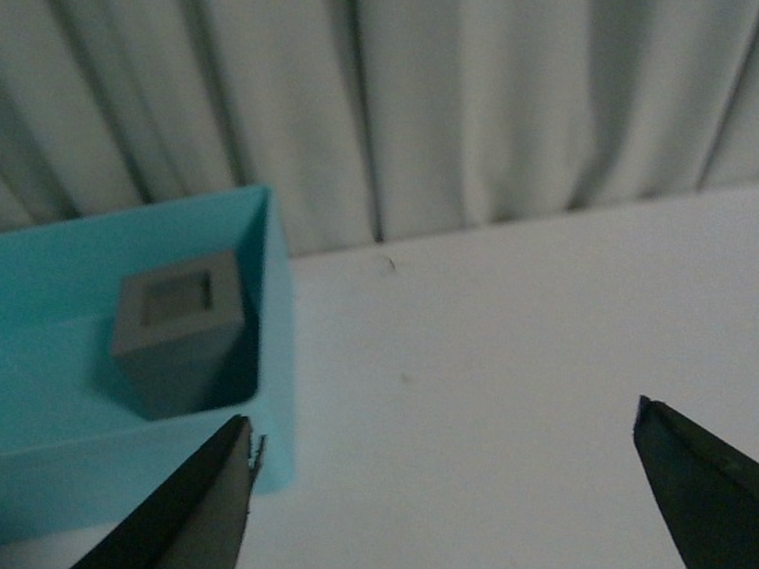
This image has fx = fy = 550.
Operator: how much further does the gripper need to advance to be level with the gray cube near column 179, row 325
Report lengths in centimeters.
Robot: around 23.9 cm
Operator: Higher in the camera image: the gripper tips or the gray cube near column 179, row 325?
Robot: the gray cube near column 179, row 325
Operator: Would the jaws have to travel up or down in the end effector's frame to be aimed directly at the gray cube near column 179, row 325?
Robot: down
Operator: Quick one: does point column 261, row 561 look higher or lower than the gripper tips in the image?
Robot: lower
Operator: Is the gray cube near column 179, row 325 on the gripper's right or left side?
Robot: left
